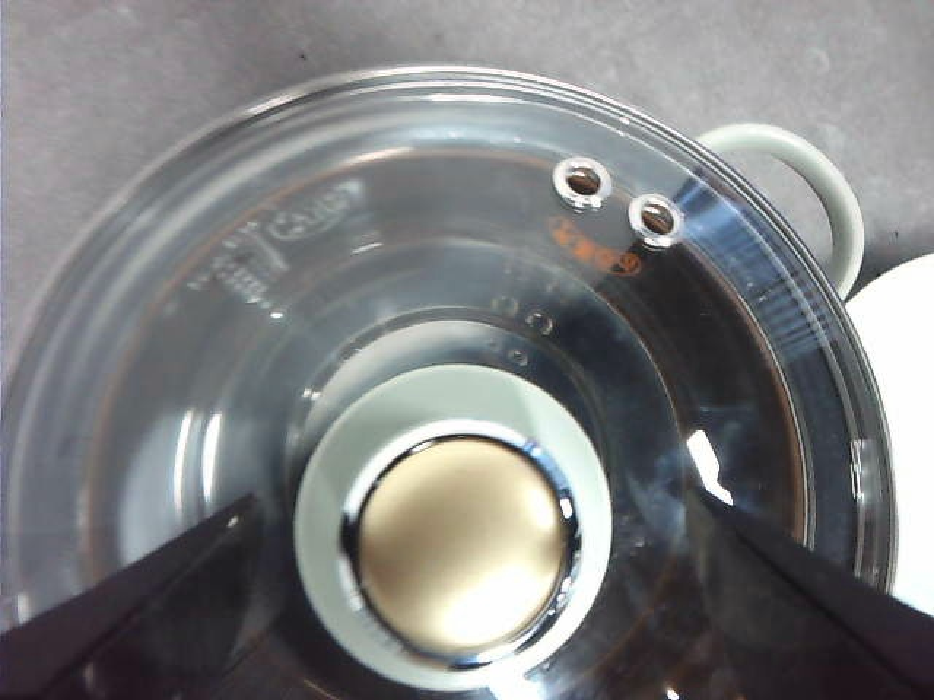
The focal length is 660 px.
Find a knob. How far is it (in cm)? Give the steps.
Location: (460, 538)
Edge pixels: (384, 621), (538, 468)
Size in the image = √((538 − 384)² + (621 − 468)²) = 217 px
Physical size ≈ 4.0 cm
Distance = focal length × physical size / size in the image = 660 × 4.0 / 217 = 12.2 cm
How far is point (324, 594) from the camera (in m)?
0.15
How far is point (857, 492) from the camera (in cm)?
19.4
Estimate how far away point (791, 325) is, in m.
0.20
